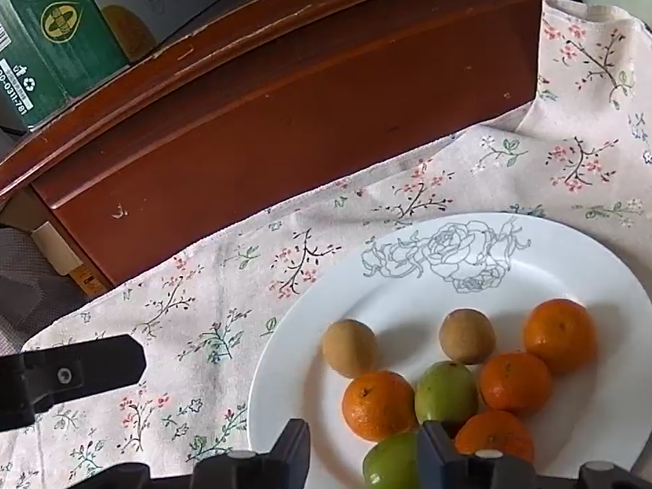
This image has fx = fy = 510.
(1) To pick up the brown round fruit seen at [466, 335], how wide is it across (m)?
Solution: 0.026
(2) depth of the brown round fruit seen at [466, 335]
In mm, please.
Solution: 226
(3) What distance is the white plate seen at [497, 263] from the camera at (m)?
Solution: 0.274
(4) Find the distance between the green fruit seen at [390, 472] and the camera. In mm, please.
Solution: 190
